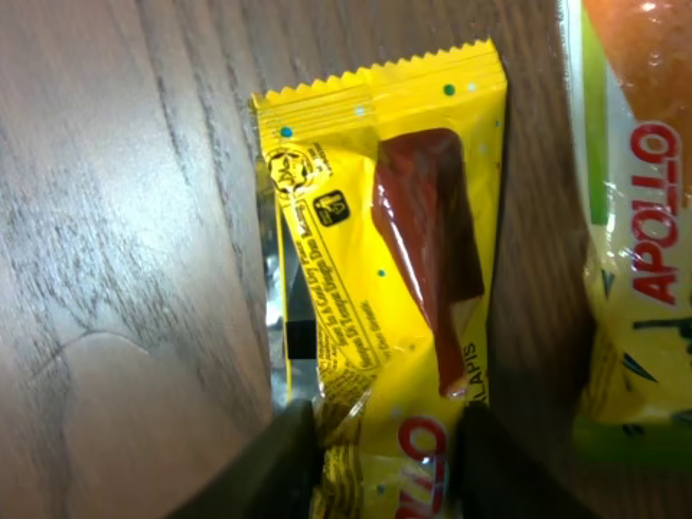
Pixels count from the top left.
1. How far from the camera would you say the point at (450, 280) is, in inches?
3.5
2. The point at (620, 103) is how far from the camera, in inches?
3.2
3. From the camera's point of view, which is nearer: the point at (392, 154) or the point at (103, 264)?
point at (392, 154)
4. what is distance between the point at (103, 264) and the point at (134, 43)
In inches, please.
2.0
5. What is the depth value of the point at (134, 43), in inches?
4.1
